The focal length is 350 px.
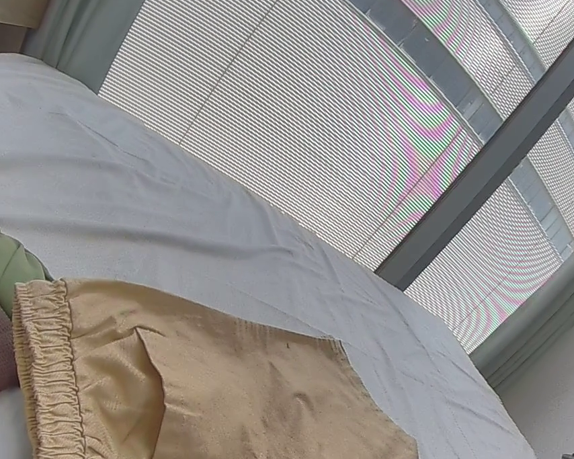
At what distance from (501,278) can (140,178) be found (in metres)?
1.65

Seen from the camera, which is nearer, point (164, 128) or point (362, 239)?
point (164, 128)

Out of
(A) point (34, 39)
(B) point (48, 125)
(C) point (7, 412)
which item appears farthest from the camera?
(A) point (34, 39)

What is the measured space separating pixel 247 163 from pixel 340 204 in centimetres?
39.3

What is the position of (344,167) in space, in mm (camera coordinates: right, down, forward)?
(213, -238, 1324)

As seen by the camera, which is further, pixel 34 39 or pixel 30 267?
pixel 34 39

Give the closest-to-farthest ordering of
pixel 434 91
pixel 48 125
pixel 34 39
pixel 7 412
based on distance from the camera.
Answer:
1. pixel 7 412
2. pixel 48 125
3. pixel 34 39
4. pixel 434 91

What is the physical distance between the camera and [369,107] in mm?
1254

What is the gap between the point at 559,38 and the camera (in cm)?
126.4

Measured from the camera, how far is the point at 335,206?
1.38 metres

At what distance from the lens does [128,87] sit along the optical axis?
1.07 m

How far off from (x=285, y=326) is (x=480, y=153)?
4.303 feet

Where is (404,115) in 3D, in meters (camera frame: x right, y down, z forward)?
(0.434, -0.441, 1.288)

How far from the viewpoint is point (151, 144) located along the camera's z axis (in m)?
0.90

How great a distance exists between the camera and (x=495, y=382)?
1641 millimetres

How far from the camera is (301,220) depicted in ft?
4.52

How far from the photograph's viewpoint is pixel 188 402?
0.21 meters

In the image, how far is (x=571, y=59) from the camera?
124.0 centimetres

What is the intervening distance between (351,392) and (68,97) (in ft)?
2.98

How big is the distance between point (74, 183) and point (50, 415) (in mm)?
415

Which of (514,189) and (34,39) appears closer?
(34,39)

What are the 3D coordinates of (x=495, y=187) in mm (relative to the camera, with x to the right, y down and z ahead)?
(860, -204, 1344)

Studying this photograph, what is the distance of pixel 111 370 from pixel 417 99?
4.478 feet
